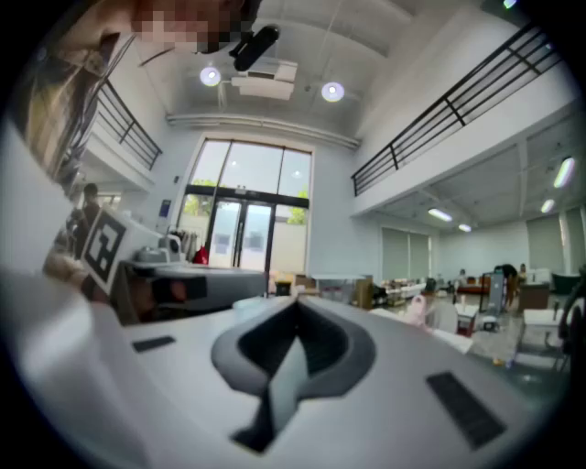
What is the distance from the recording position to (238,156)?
380.8 cm

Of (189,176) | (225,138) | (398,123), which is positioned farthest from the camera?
(225,138)

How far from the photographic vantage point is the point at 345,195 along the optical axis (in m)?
3.993

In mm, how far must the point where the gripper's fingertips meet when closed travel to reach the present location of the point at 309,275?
3415

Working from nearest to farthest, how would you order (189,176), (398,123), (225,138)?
(398,123)
(189,176)
(225,138)

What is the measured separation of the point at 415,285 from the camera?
4167 millimetres

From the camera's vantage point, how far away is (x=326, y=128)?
4048 mm

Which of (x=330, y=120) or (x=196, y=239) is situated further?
(x=330, y=120)

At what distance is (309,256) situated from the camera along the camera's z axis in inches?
138.26

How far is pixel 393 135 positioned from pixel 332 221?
8.959 feet

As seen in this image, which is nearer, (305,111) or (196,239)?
(196,239)

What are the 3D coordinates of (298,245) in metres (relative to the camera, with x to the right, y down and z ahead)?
(0.048, 0.402, 3.794)

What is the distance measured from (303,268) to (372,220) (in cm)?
263.7

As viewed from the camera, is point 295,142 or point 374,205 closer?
point 374,205

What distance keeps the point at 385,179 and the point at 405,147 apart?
83.5cm

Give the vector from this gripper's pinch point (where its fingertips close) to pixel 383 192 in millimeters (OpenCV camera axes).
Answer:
(1864, -889, 2535)

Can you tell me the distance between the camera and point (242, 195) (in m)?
3.525

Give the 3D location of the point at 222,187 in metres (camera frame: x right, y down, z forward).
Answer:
(-2.072, -1.232, 3.474)

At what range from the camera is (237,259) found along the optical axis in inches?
130.65

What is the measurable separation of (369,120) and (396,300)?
557.8 cm

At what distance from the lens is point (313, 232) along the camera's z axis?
3632mm

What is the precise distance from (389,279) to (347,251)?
6.623 ft

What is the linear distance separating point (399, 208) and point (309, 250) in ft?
9.663

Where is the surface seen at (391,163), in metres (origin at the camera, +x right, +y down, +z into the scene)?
(2.160, -1.561, 2.613)

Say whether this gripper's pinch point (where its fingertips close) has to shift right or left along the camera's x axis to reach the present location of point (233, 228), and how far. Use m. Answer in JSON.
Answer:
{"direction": "left", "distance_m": 1.667}

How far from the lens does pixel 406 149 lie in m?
2.166

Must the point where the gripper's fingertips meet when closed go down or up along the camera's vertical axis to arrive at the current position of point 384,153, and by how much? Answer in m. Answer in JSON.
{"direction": "up", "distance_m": 1.992}
